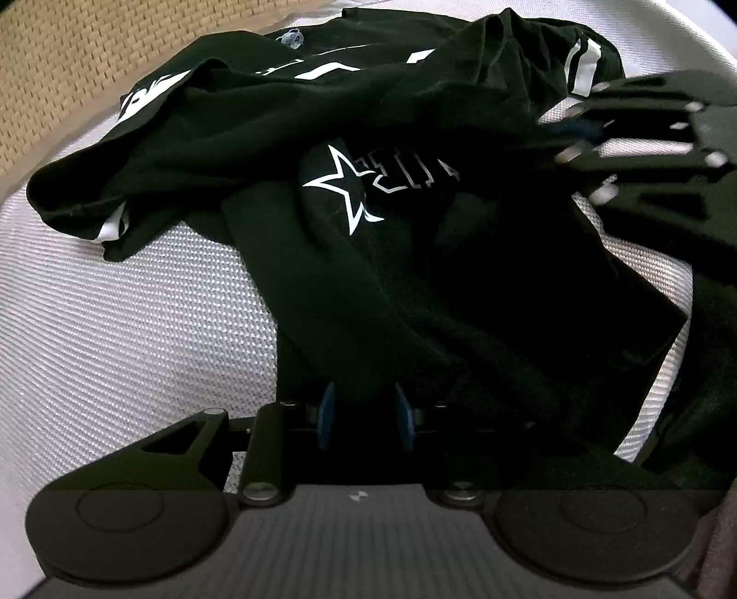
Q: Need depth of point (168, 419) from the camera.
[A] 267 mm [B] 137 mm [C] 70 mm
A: B
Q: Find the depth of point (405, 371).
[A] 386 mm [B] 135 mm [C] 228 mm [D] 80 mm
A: B
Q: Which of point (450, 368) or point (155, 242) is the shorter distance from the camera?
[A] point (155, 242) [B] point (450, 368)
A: B
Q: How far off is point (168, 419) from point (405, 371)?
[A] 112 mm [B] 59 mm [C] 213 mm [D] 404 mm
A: A
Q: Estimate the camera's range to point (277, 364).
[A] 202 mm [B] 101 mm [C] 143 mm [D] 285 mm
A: C
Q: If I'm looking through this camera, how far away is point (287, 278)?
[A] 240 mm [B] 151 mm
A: B
